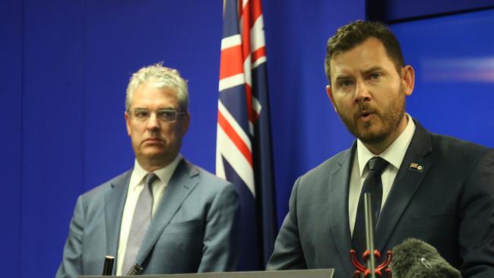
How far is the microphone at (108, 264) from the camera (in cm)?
218.8
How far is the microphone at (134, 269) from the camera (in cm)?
246.1
